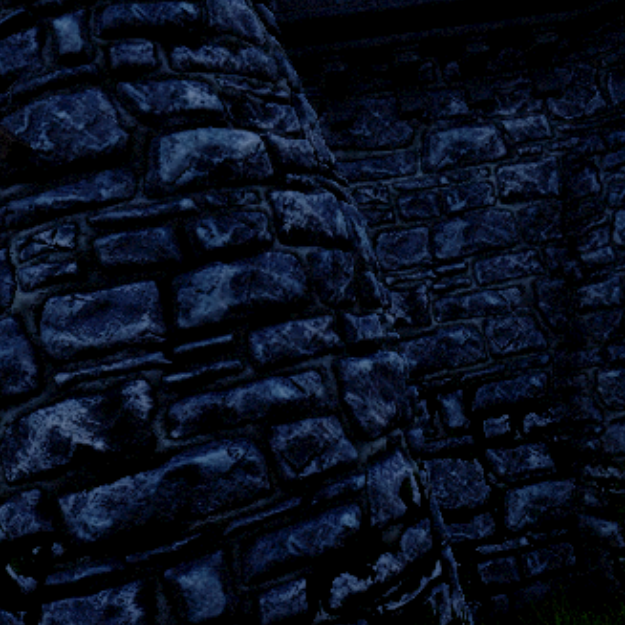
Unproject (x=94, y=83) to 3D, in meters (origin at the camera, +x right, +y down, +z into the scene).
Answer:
(-1.64, -1.69, 4.65)

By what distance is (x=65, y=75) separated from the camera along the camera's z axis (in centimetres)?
458

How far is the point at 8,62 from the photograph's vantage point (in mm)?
4695

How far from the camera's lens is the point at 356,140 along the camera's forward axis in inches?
341

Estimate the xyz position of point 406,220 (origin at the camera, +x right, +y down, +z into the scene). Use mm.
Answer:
(1259, -1218, 8575)

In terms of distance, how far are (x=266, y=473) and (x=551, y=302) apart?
234 inches

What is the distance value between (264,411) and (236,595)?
48.6 inches

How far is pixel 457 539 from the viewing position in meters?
7.94

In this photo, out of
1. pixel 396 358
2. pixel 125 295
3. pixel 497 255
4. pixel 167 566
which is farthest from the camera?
pixel 497 255

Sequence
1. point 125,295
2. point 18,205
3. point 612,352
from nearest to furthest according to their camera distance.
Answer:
point 125,295, point 18,205, point 612,352

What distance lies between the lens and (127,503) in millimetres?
3695

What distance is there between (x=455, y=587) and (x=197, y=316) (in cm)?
297

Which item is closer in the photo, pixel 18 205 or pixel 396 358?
pixel 18 205

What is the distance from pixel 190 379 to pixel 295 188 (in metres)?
1.90

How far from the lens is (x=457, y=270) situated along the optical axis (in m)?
8.56

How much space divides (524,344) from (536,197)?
2.09 metres

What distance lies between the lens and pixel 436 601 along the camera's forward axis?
15.0 feet

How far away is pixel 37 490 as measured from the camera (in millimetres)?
3797

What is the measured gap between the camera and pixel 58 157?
14.5 feet

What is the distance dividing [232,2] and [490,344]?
5.32 m

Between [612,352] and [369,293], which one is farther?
[612,352]

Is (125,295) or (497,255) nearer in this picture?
(125,295)

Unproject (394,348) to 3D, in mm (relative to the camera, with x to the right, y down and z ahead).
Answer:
(699, 332, 5317)
